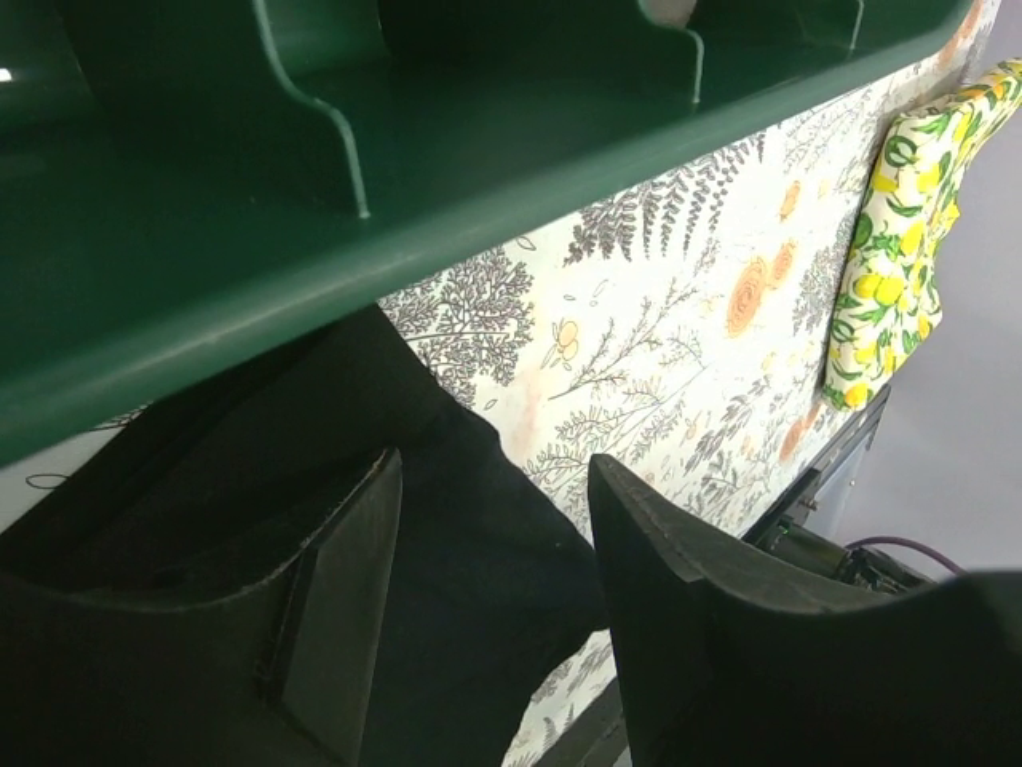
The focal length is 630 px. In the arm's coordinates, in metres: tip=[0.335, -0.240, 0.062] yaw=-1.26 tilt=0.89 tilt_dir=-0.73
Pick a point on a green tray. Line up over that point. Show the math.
Green tray: pixel (229, 171)
Going straight down, the gripper lands at: (428, 430)
Error right in the picture ≈ -0.057 m
Error up in the picture ≈ 0.074 m
Picture right, in the arm's axes = (cos(yaw), sin(yaw)) = (cos(-1.26), sin(-1.26)) = (0.306, -0.952)
Picture up, in the arm's axes = (-sin(yaw), cos(yaw)) = (0.952, 0.306)
Move = error right × picture right + error up × picture up = -0.057 × (0.306, -0.952) + 0.074 × (0.952, 0.306) = (0.053, 0.077) m
Target = tip + move = (0.335, -0.240) + (0.053, 0.077) = (0.388, -0.163) m
Length of the move = √(0.053² + 0.077²) = 0.093 m
Already lined up (within 0.02 m)? 0.093 ≥ 0.02, so no
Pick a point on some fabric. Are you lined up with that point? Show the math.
Fabric: pixel (888, 312)
Going straight down, the gripper lands at: (428, 430)
Error right in the picture ≈ 0.409 m
Error up in the picture ≈ -0.070 m (as if seen from straight overhead; perspective puts the point's pixel above the landing spot)
Picture right, in the arm's axes = (cos(yaw), sin(yaw)) = (cos(-1.26), sin(-1.26)) = (0.306, -0.952)
Picture up, in the arm's axes = (-sin(yaw), cos(yaw)) = (0.952, 0.306)
Move = error right × picture right + error up × picture up = 0.409 × (0.306, -0.952) + (-0.070) × (0.952, 0.306) = (0.059, -0.411) m
Target = tip + move = (0.335, -0.240) + (0.059, -0.411) = (0.394, -0.651) m
Length of the move = √(0.059² + (-0.411)²) = 0.415 m
Lined up (within 0.02 m)? 0.415 ≥ 0.02, so no
